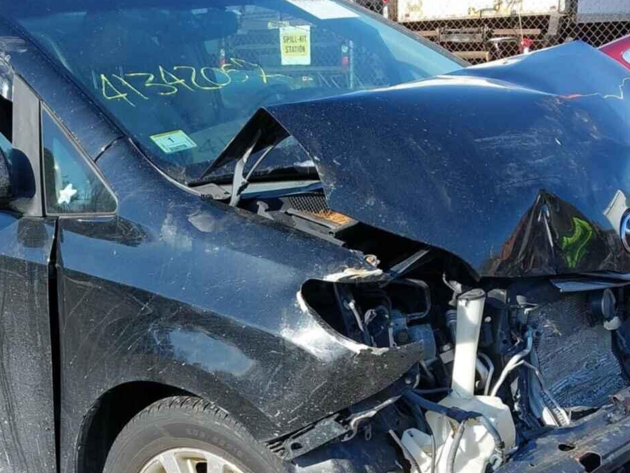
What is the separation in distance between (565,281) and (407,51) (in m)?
1.60

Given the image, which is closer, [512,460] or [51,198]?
[512,460]

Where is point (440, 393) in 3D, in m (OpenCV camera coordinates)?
(0.31, 0.39, 2.74)

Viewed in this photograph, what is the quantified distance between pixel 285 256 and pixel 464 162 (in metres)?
0.56

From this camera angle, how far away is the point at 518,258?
284 cm

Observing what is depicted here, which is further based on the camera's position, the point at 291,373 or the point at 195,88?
the point at 195,88

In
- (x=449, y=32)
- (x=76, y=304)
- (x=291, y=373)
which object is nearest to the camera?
(x=291, y=373)

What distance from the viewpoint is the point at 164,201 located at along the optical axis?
296 centimetres

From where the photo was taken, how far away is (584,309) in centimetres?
320

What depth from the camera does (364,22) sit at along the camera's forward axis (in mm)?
4437

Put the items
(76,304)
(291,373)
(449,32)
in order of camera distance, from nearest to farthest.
(291,373), (76,304), (449,32)

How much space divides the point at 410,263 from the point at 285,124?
1.55 ft

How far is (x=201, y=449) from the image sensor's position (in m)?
2.82

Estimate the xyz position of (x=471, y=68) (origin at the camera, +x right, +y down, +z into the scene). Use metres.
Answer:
(0.54, -0.58, 3.94)

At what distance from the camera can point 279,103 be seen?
3416 millimetres

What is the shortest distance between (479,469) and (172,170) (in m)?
1.18

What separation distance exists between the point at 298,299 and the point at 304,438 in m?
0.33

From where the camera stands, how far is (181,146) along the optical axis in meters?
3.23

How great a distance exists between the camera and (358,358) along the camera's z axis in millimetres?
2506

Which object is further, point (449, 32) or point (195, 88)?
point (449, 32)

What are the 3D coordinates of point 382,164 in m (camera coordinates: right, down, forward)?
(0.17, -0.18, 2.79)

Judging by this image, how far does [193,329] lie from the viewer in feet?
9.12

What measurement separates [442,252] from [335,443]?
23.2 inches
